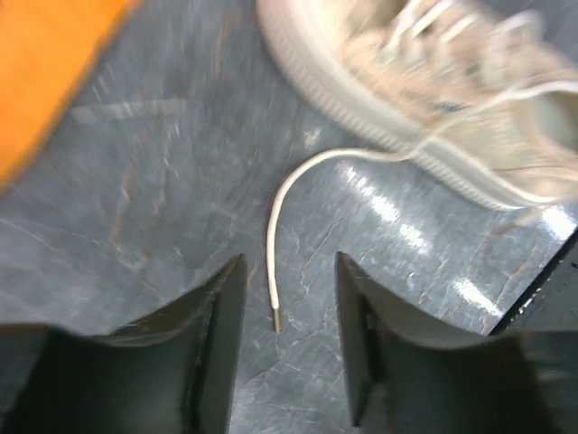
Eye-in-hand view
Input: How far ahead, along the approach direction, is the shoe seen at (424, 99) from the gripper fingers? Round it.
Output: 10 cm
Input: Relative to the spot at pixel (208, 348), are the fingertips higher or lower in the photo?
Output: higher
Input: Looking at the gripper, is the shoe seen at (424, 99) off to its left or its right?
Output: right
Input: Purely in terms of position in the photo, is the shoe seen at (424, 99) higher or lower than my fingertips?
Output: higher
